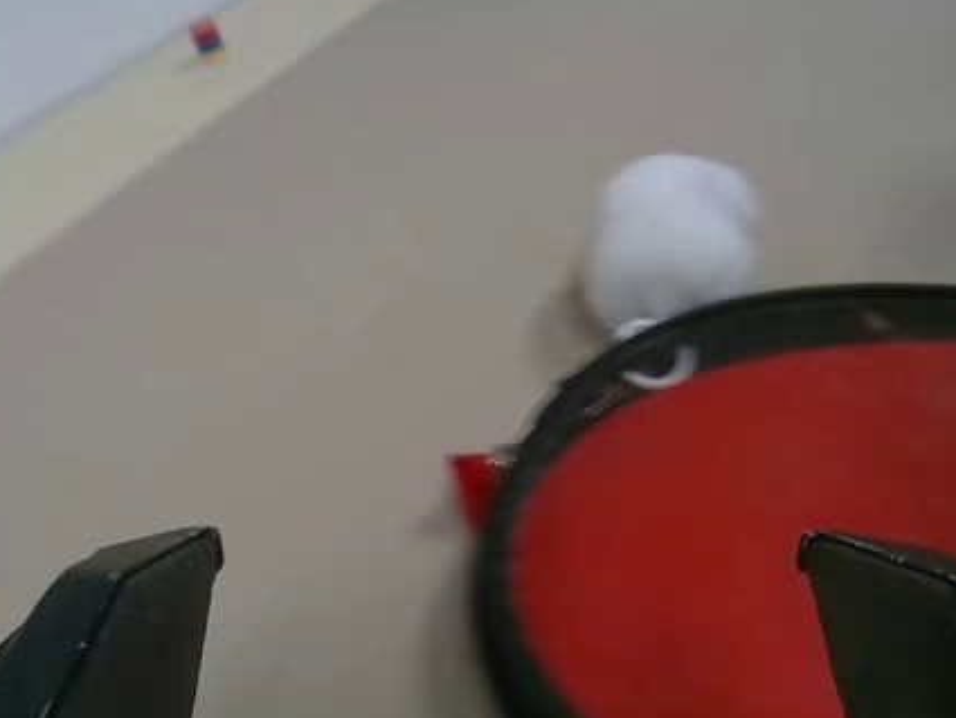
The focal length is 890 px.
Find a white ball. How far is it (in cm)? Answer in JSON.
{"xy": [673, 248], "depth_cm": 25.3}
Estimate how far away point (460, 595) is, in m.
0.216
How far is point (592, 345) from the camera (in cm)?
27.7
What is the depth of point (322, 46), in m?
0.625
